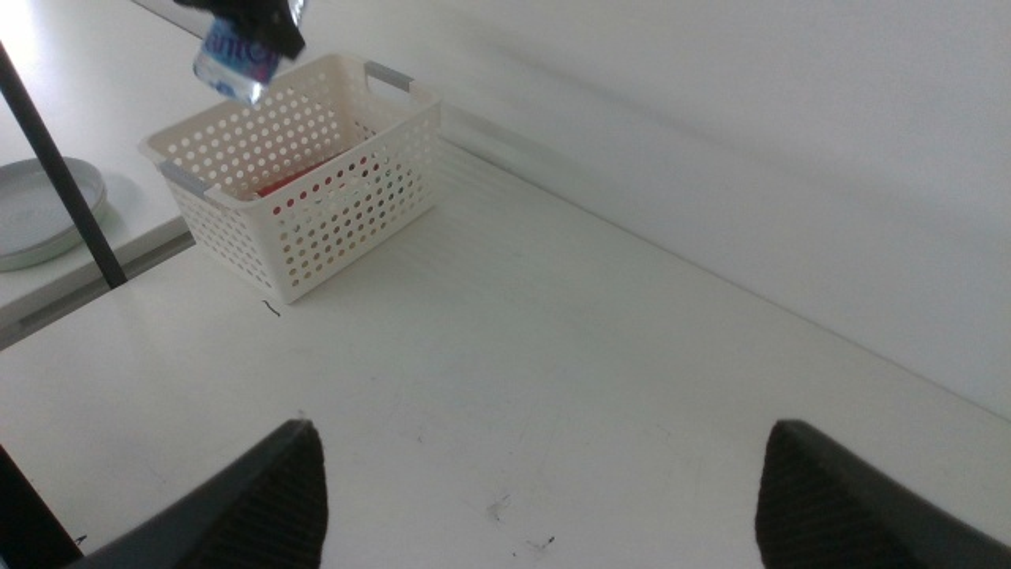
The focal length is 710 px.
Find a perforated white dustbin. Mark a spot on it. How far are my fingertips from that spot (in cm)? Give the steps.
Where the fingertips would meet: pixel (544, 474), depth: about 11.9 cm
Perforated white dustbin: pixel (300, 180), depth: about 66.2 cm
Ahead = object depth - fingertip depth = 66.2 - 11.9 = 54.3 cm
Right of the fingertips: about -19.5 cm
Down from the fingertips: about -12.7 cm
Straight-line distance = sqrt(ahead^2 + right^2 + down^2) = sqrt(54.3^2 + (-19.5)^2 + (-12.7)^2) = 59.1 cm
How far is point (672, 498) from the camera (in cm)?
59.4
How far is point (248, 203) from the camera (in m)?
0.636
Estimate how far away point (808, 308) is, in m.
0.727
